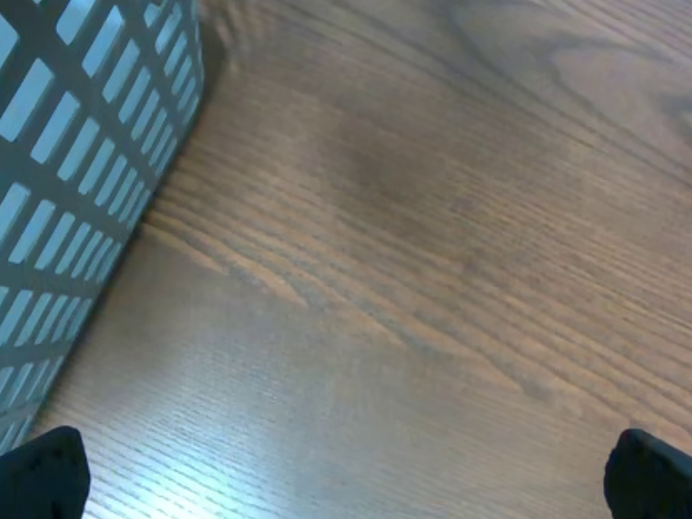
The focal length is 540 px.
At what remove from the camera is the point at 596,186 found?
40.8cm

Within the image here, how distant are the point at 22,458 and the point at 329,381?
29.9cm

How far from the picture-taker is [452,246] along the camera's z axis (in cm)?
39.2

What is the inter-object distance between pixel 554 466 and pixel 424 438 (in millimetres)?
93

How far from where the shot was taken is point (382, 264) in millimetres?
386

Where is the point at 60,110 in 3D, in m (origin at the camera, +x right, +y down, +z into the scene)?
(-0.101, -0.053, 0.192)

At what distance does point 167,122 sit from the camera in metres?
0.30

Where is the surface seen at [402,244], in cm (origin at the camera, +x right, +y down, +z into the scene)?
(4.0, -1.1, 39.0)

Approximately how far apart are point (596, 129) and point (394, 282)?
0.20 meters

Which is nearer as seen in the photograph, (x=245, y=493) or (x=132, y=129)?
(x=132, y=129)

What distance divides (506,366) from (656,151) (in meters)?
0.21

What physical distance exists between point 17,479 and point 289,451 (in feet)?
0.99

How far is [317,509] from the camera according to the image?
35.5 centimetres

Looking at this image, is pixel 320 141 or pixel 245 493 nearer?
pixel 245 493

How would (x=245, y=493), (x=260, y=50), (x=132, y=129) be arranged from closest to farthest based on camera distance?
(x=132, y=129) → (x=245, y=493) → (x=260, y=50)

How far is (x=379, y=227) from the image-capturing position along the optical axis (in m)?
0.39

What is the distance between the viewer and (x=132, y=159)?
0.902ft

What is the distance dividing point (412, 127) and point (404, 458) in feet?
0.78

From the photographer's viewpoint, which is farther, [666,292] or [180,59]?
[666,292]

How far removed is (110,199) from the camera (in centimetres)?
27.1

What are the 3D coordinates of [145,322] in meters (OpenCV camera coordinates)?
(-0.137, 0.043, 0.368)

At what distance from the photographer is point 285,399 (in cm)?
36.6

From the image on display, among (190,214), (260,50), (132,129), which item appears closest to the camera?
(132,129)
